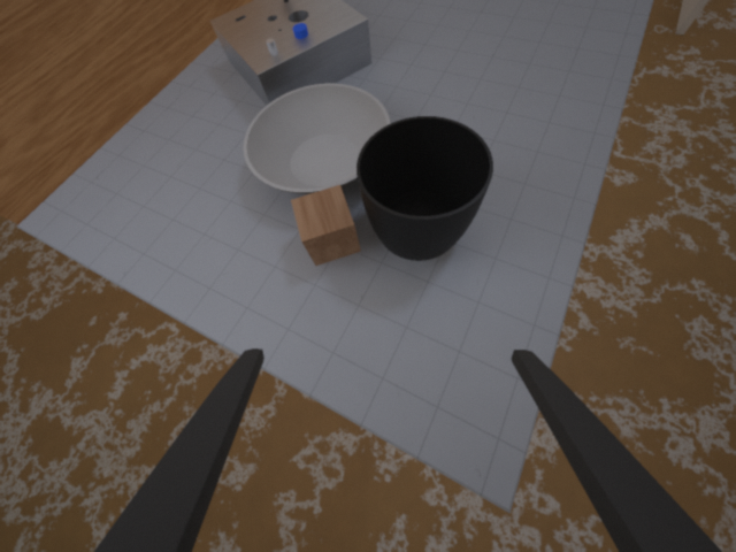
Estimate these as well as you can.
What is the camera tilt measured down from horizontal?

~65 degrees

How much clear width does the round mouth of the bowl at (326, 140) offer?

~15 cm

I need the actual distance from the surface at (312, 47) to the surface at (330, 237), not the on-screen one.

~25 cm

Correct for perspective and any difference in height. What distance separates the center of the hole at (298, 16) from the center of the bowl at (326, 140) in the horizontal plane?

~19 cm

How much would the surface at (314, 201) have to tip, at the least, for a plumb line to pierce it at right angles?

~0 degrees

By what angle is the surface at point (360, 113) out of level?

~47 degrees

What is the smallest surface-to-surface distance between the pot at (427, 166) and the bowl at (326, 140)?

~1 cm

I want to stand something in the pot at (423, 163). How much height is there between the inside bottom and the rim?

~8 cm

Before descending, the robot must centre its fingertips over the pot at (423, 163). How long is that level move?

~15 cm

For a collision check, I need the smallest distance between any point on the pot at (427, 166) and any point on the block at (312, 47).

~19 cm

